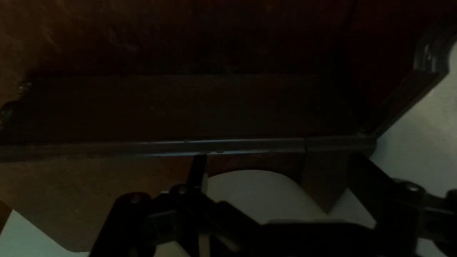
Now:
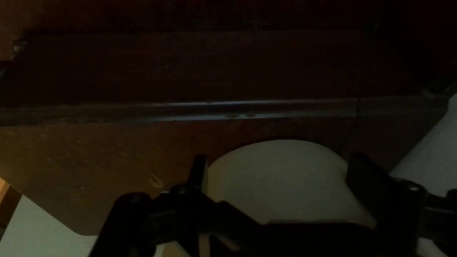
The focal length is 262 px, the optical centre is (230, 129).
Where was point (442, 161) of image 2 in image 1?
hidden
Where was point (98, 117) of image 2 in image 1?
[94, 153]
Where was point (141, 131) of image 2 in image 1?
[130, 164]
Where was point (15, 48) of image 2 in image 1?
[21, 89]
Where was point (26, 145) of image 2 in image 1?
[31, 176]
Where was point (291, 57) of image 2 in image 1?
[256, 99]
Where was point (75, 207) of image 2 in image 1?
[68, 227]
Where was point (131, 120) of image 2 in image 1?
[122, 156]
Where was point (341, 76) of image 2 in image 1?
[295, 118]
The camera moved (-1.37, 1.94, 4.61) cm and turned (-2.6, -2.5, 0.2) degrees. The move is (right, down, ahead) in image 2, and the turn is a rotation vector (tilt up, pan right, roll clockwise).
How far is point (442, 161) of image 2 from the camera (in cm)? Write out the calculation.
In image 1: hidden, so can't triangulate
Depth ≈ 21.4 cm
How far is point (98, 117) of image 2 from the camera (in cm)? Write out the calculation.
In image 1: (94, 153)
Lens distortion: small
Without the rotation = (94, 153) rotated by (2.6, 2.5, -0.2) degrees = (109, 141)
Disparity in y = 141 − 117 = 24 px
Pixels from centre = 141 − 129 = 12 px
Depth = (focal length × move down − pixels from centre × move ahead) ÷ disparity = (262 × 1.94 − 12 × 4.61) ÷ 24 = (508.28 − 55.32) ÷ 24 = 452.96 ÷ 24 = 18.9 cm
